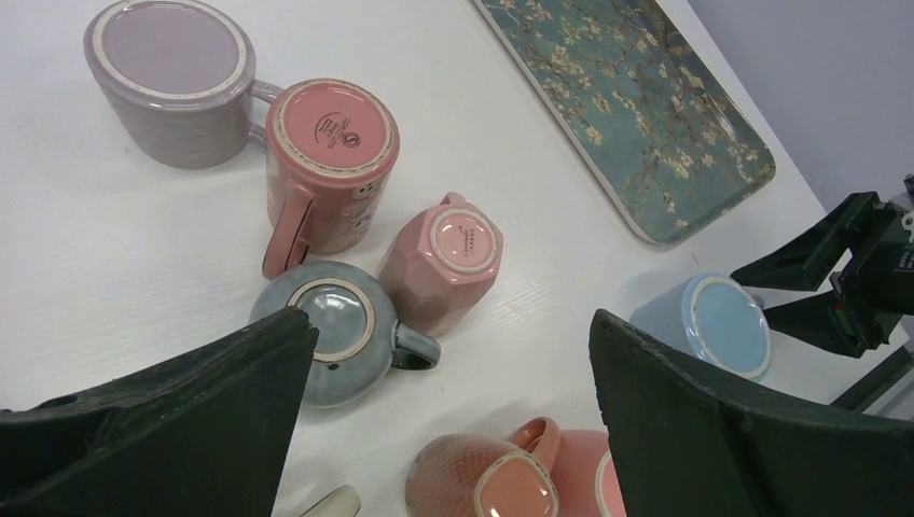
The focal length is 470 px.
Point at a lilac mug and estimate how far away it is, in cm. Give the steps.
Position in the image: (169, 51)
Opposite edges: (120, 118), (246, 35)
Size in pixels = √((246 - 120)² + (118 - 35)²) = 151 px
True size ≈ 10.4 cm
Distance from the camera = focal length × true size / size in pixels = 470 × 10.4 / 151 = 32.4 cm
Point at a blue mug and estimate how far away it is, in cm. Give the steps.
Position in the image: (706, 317)
Opposite edges: (661, 295), (770, 342)
Size in pixels = √((770 - 661)² + (342 - 295)²) = 119 px
True size ≈ 10.2 cm
Distance from the camera = focal length × true size / size in pixels = 470 × 10.2 / 119 = 40.3 cm
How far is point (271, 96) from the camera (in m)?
0.347
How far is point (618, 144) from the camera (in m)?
0.558
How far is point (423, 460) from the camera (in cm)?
32.8
